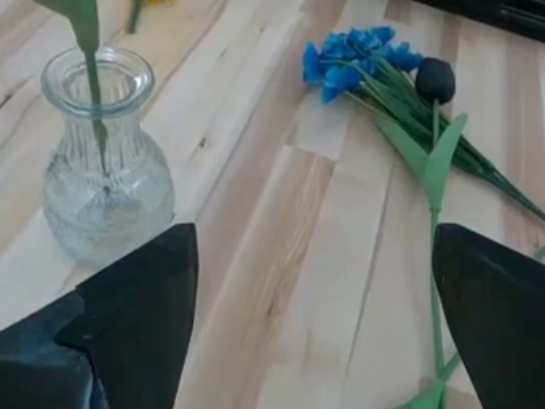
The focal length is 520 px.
the dark bud est. width (inches) = 1.3
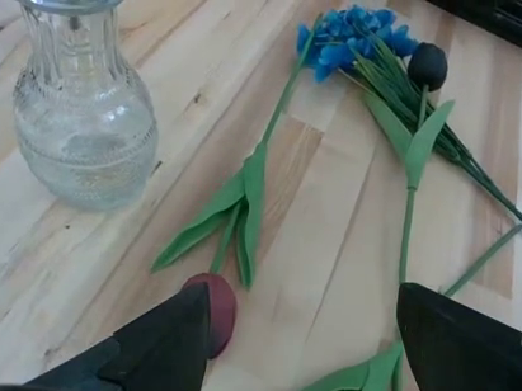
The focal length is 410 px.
the near-black bud est. width (inches) = 1.3
